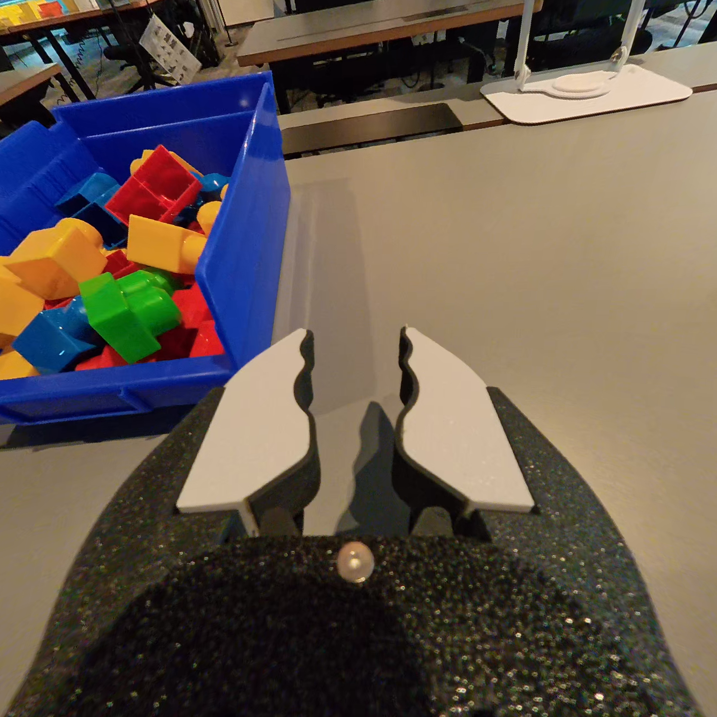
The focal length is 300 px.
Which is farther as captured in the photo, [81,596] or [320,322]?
[320,322]

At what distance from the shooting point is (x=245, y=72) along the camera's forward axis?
3.785 m

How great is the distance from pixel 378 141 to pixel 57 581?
0.518m

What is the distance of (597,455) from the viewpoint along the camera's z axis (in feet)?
0.517

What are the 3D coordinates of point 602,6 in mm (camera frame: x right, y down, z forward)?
(994, -1431, 1223)

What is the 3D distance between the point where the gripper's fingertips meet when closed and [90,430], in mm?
195

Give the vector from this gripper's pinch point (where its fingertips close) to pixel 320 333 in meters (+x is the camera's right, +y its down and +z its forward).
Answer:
(-0.028, -0.009, 0.083)

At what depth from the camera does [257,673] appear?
0.128 ft

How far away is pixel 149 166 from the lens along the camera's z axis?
0.226 m

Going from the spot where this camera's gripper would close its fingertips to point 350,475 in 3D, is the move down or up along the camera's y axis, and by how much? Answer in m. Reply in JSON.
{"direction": "down", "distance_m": 0.074}

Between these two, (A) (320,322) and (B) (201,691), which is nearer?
(B) (201,691)

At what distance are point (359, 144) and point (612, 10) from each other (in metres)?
1.748

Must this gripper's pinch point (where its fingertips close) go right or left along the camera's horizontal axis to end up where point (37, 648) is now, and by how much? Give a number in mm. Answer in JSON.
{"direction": "left", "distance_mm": 145}

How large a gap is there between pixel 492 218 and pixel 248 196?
220mm

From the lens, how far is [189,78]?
3050 mm

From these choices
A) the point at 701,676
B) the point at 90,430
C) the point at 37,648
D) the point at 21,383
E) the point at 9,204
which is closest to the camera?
the point at 701,676

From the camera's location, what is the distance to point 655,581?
0.418ft

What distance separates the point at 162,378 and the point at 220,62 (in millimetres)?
5970

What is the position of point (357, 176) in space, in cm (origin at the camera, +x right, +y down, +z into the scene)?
(-0.1, -21.7, 35.8)

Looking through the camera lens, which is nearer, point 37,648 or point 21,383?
point 37,648

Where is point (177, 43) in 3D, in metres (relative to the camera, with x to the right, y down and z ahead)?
(-1.720, -2.988, 2.853)

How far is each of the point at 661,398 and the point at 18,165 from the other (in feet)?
1.607

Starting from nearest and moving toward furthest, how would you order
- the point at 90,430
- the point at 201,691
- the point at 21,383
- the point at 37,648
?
the point at 201,691 < the point at 37,648 < the point at 21,383 < the point at 90,430

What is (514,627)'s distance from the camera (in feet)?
0.142

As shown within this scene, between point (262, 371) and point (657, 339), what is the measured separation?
0.241 meters

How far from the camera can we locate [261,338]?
0.199m

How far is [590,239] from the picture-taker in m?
0.251
